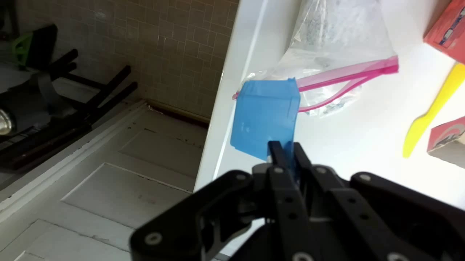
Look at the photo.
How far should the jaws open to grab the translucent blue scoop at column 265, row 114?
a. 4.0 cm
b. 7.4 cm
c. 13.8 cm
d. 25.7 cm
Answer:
a
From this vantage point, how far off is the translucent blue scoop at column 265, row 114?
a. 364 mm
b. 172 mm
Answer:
b
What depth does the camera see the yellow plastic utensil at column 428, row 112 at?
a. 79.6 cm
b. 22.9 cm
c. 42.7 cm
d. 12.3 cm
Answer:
c
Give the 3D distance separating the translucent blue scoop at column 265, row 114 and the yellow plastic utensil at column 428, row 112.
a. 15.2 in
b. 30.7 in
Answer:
a
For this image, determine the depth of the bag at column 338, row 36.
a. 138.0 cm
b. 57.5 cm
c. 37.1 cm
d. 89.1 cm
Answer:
c
